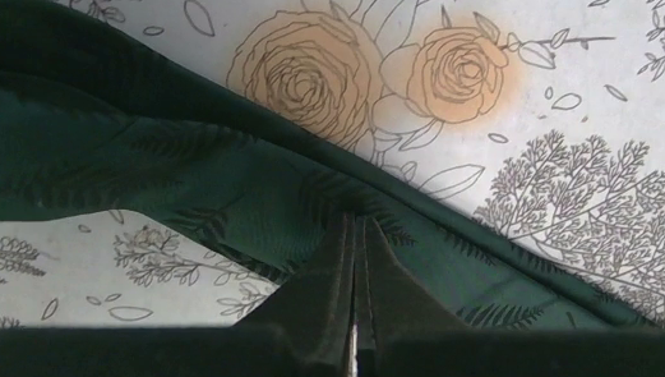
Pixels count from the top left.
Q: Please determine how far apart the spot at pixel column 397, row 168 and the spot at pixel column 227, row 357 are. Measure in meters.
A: 0.122 m
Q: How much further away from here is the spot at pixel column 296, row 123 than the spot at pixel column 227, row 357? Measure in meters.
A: 0.111 m
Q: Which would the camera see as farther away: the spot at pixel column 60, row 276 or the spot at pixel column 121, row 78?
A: the spot at pixel column 60, row 276
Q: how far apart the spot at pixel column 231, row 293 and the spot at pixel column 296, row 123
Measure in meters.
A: 0.053 m
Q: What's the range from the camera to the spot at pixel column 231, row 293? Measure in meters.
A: 0.161 m
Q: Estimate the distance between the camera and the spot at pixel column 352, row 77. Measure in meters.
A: 0.142 m
